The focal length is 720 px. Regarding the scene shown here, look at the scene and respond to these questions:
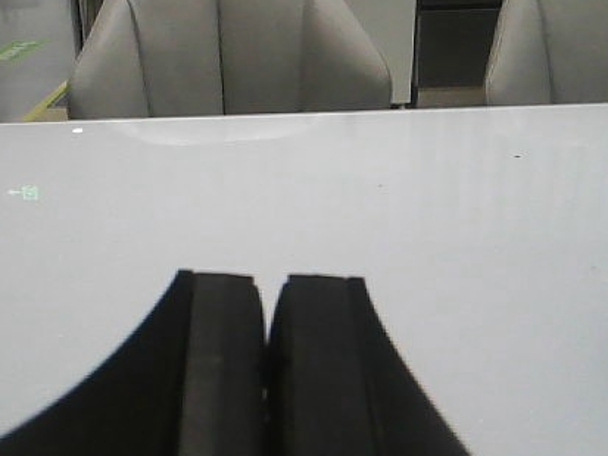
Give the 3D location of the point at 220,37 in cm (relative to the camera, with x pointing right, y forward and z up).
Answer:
(-13.6, 114.5, 30.9)

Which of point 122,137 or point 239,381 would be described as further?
point 122,137

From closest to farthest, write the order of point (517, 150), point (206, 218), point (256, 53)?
point (206, 218), point (517, 150), point (256, 53)

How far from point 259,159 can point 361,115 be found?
19.4 centimetres

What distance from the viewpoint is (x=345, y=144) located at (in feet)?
2.639

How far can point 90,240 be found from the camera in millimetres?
595

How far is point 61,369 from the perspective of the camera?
43.7 cm

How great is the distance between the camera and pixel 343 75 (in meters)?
1.100

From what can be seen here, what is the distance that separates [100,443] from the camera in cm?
7.1

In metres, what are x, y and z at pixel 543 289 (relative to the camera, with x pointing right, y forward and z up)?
(0.166, 0.517, -0.041)

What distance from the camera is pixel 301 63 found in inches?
44.57

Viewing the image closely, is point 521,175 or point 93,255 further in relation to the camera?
point 521,175

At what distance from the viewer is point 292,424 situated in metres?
0.081

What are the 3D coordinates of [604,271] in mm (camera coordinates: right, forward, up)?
(216, 540, -30)

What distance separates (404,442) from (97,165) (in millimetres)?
721

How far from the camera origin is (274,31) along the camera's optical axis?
44.33 inches

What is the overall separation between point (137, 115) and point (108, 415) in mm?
1056

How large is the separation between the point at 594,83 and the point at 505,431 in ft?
2.735

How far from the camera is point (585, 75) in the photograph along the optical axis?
1.081 m

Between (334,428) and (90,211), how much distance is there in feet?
1.983

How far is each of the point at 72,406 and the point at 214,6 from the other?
112.8cm

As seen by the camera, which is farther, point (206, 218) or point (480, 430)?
point (206, 218)

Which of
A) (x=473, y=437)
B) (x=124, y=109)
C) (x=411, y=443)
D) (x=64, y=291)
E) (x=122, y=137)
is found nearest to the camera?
(x=411, y=443)
